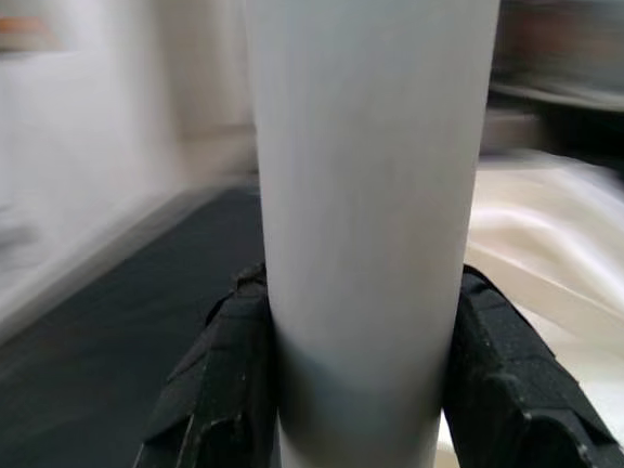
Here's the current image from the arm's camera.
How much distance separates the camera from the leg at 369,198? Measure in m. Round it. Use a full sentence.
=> The leg at 369,198 appears at a camera distance of 0.06 meters.
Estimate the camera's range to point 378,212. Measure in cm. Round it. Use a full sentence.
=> The z-distance from the camera to point 378,212 is 6 centimeters.
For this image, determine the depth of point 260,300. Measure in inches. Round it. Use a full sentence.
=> Point 260,300 sits 3 inches from the camera.
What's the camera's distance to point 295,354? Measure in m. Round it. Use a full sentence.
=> The z-distance from the camera to point 295,354 is 0.07 meters.
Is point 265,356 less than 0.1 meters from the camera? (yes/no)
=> Yes
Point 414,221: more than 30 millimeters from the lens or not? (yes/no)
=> Yes
